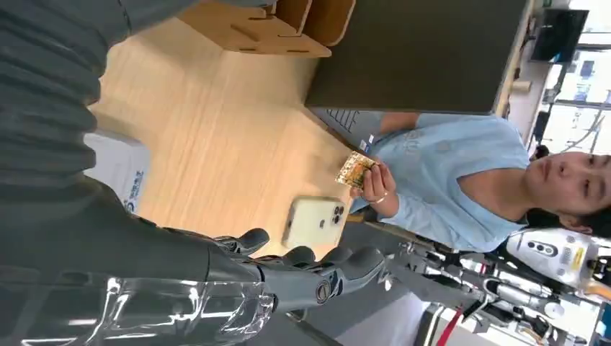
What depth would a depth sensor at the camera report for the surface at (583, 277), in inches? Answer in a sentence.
The distance from the camera to the surface at (583, 277) comes out to 53.7 inches.

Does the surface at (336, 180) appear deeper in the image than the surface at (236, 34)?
Yes

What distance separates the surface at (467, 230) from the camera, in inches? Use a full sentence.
The z-distance from the camera to the surface at (467, 230) is 27.6 inches.

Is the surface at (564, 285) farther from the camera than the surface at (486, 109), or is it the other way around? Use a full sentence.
Of the two, the surface at (564, 285) and the surface at (486, 109), the farther is the surface at (564, 285).

